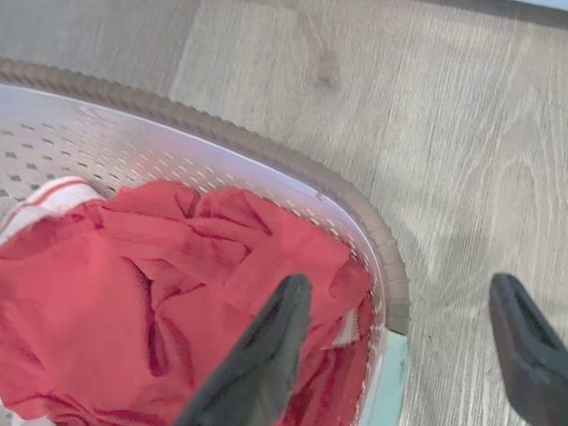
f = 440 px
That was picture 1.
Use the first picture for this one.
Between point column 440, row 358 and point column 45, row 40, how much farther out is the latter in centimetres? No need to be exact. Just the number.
13
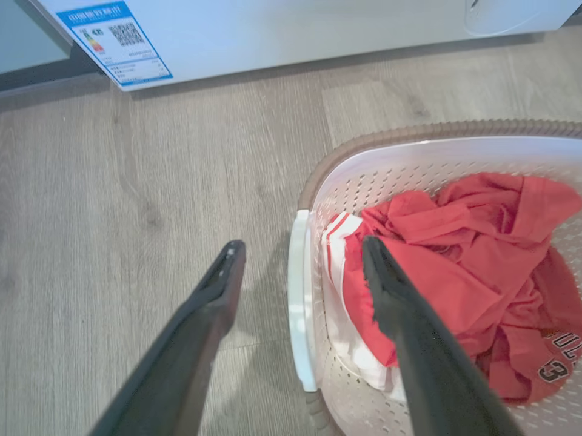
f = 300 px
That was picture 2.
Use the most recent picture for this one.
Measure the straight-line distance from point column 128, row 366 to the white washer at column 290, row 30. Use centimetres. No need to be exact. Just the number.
42
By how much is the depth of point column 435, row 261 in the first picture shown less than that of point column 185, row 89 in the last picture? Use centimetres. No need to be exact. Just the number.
10
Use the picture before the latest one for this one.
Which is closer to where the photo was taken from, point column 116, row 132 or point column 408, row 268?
point column 116, row 132
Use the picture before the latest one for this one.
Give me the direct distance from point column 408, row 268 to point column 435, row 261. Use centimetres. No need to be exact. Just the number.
2
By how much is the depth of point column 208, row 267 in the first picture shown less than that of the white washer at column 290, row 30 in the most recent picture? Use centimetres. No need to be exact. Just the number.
6
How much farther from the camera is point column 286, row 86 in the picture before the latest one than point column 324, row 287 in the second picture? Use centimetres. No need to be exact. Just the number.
10
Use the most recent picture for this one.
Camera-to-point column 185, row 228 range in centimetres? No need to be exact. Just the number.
37
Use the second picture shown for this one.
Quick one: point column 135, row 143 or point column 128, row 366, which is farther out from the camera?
point column 135, row 143
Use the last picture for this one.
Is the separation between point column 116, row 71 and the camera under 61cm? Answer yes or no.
yes
